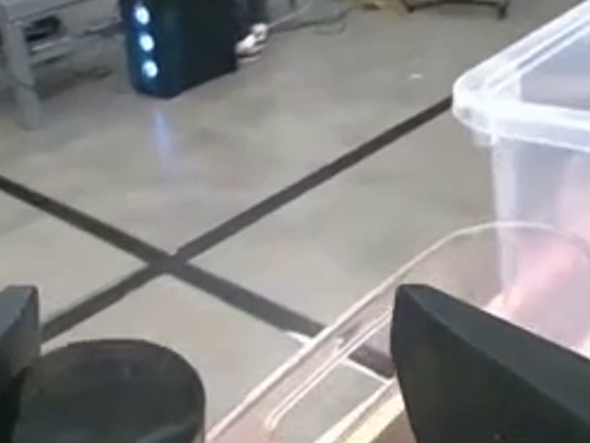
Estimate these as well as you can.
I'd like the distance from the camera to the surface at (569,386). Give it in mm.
80 millimeters

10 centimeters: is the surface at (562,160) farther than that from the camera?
Yes

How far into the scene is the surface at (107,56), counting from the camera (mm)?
3693 millimeters

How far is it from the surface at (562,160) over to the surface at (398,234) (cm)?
195.0 centimeters

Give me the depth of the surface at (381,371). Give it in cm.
27.4 centimeters

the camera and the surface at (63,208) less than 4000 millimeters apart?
Yes

